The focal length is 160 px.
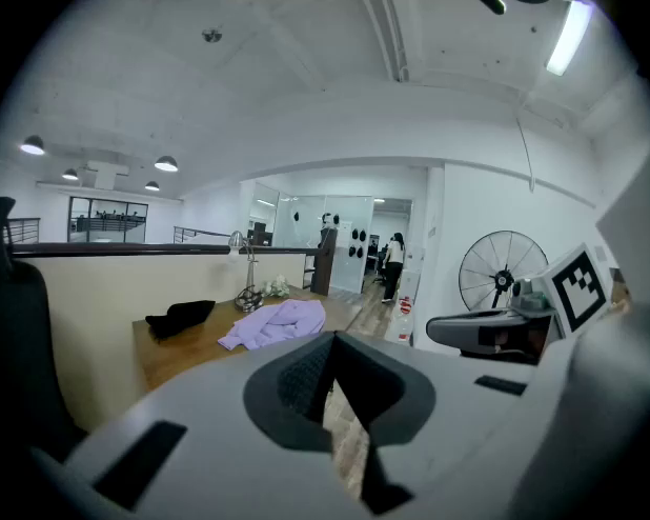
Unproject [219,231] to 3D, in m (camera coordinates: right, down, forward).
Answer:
(-2.593, -0.692, 3.457)

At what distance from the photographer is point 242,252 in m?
0.839

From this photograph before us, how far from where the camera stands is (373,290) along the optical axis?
4.159m

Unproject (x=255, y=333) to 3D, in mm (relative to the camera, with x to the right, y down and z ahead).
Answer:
(-258, 270, 532)

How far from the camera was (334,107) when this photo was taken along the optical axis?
1.728 m

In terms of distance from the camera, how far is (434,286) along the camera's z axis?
1365 mm

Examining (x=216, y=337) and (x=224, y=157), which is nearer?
(x=216, y=337)

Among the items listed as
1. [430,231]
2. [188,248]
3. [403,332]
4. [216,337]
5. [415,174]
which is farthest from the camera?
[415,174]

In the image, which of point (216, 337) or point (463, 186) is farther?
point (463, 186)

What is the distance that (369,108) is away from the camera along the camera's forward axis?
4.982ft

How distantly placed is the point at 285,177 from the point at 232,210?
177.1cm

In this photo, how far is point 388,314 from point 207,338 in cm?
278.6

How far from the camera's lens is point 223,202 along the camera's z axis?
3.356m

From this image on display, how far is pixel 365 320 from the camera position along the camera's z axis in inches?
93.53

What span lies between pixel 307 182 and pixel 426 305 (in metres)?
4.137

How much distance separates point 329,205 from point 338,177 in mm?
778

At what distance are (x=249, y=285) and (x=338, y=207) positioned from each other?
3.551m

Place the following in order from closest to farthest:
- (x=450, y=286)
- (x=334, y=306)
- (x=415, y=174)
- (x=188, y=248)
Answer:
(x=188, y=248) < (x=334, y=306) < (x=450, y=286) < (x=415, y=174)

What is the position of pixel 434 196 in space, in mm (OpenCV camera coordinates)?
(1604, -927, 1928)

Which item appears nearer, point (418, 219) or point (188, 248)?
point (188, 248)

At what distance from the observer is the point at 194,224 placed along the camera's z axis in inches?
157.05

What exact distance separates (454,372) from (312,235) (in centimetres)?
428.7

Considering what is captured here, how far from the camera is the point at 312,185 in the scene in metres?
4.148
